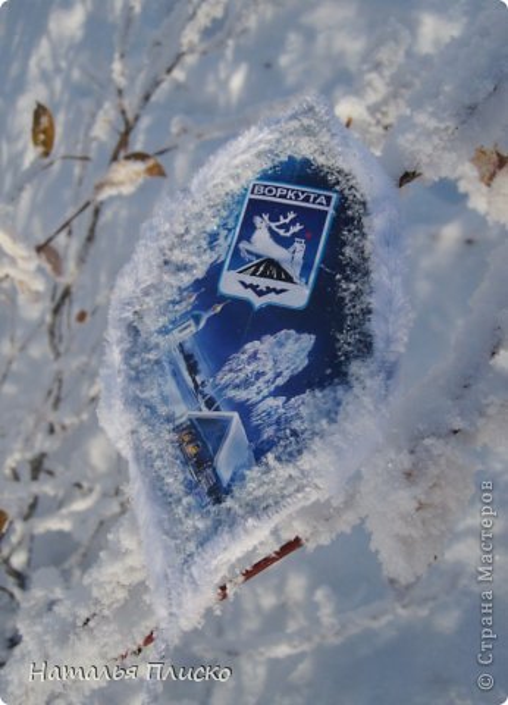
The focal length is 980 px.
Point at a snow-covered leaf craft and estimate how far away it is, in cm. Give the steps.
Pixel: (254, 353)
Endpoints: (175, 639), (320, 102)
Size in pixels = √((320 - 175)² + (639 - 102)²) = 556 px
True size ≈ 17.0 cm
Distance = focal length × true size / size in pixels = 980 × 17.0 / 556 = 30.0 cm
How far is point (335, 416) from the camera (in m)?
0.287
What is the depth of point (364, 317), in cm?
29.1
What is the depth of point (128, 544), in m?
0.325
